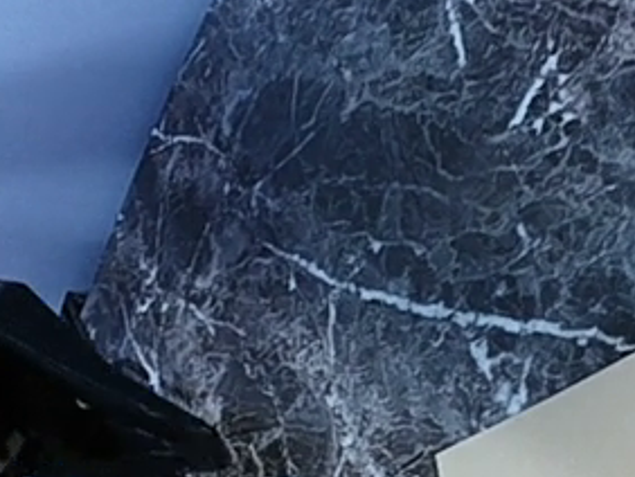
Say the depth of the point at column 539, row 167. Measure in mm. Estimated at 319 millimetres.
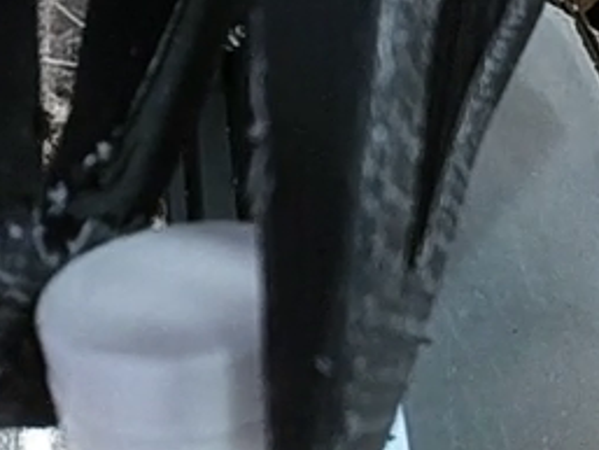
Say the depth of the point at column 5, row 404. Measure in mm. Estimated at 61 millimetres.
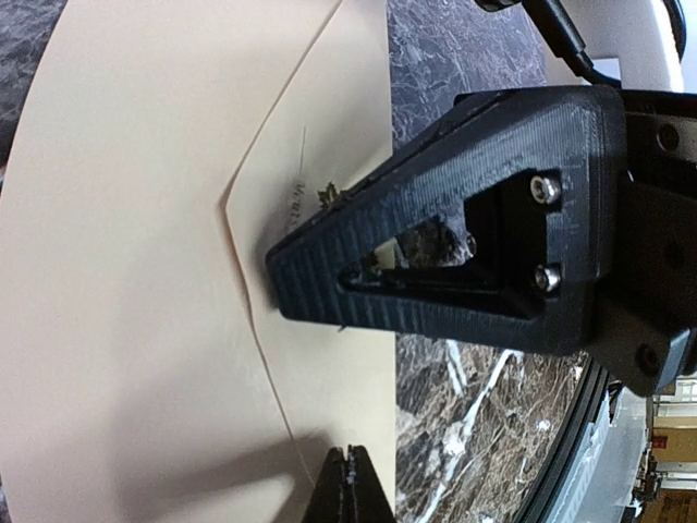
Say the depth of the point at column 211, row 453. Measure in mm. Estimated at 75 millimetres.
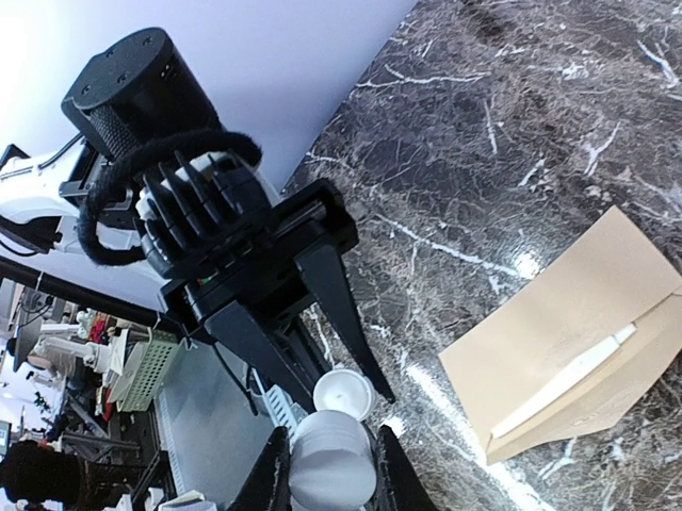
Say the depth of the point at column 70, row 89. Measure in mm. Estimated at 141 millimetres.
